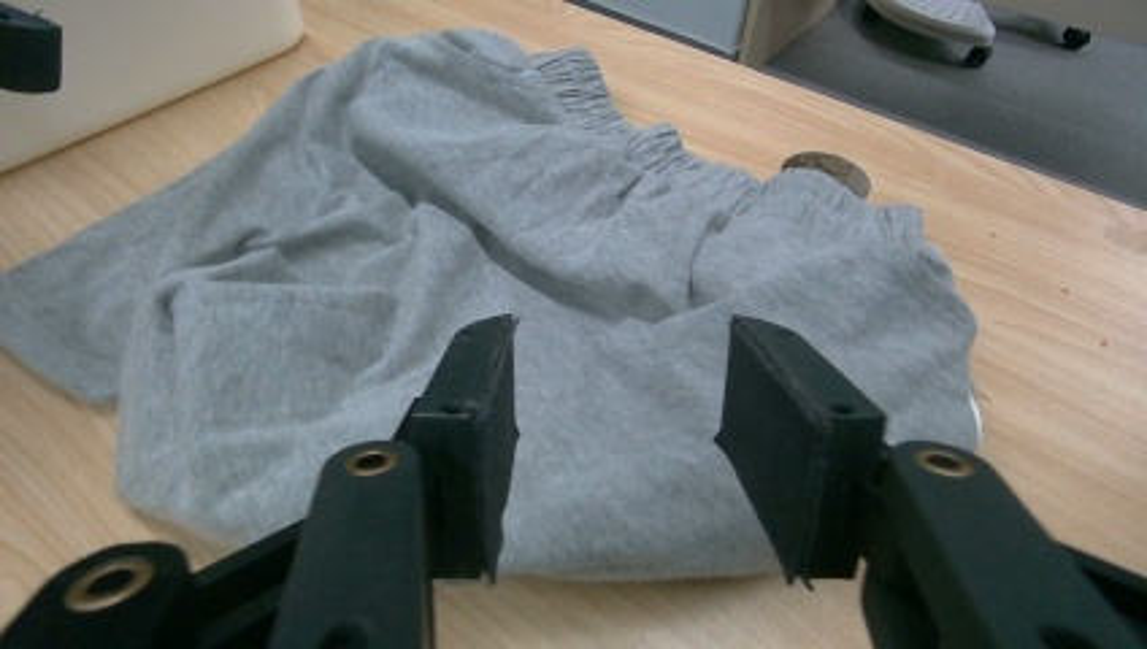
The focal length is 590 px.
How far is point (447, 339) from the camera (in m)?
0.252
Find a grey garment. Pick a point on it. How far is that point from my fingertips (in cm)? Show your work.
Where the fingertips would meet: pixel (618, 358), depth ≈ 11.2 cm
Grey garment: pixel (445, 196), depth ≈ 28.5 cm
Forward = object depth - fingertip depth = 28.5 - 11.2 = 17.3 cm
Right of the fingertips ≈ -7.0 cm
Down from the fingertips ≈ -6.9 cm
Distance = sqrt(forward^2 + right^2 + down^2) = sqrt(17.3^2 + (-7.0)^2 + (-6.9)^2) = 19.9 cm
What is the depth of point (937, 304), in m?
0.201
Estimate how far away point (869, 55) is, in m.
1.635
